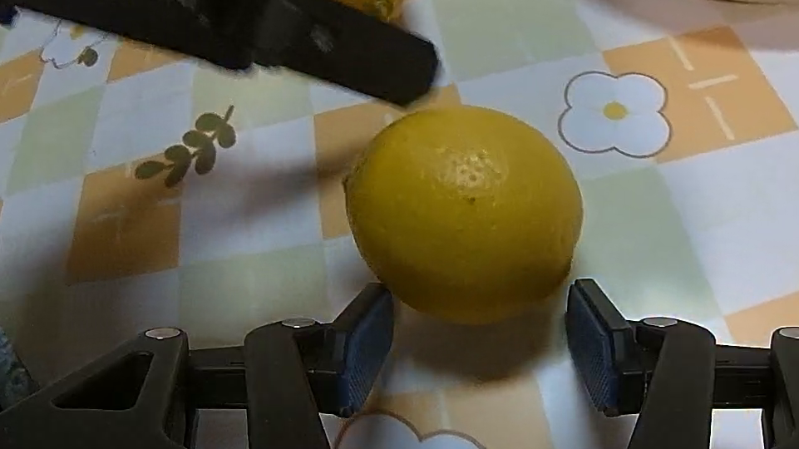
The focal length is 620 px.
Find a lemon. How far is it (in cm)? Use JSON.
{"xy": [465, 211], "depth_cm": 11.9}
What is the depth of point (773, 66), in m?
0.215
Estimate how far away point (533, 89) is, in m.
0.224
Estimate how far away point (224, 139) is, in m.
0.231
